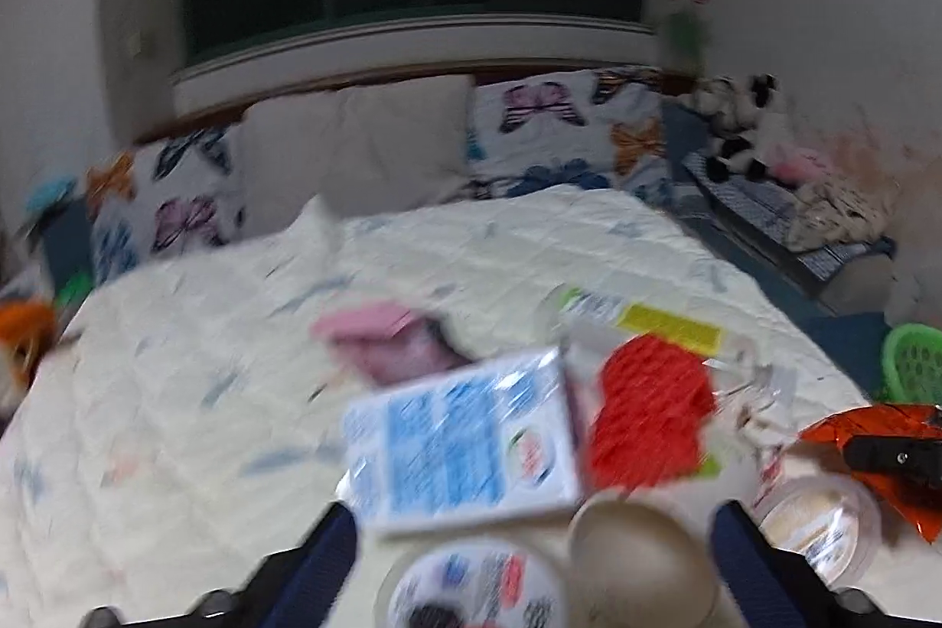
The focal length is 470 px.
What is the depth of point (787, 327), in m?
0.37
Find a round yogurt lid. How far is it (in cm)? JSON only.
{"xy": [474, 613], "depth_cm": 17.6}
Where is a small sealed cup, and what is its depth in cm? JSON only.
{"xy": [820, 522], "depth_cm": 19.1}
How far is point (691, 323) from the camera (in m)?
0.27
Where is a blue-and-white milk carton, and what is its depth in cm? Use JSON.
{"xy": [464, 446], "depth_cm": 18.8}
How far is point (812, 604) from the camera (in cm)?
6.7
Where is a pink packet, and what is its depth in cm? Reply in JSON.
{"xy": [387, 338], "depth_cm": 19.1}
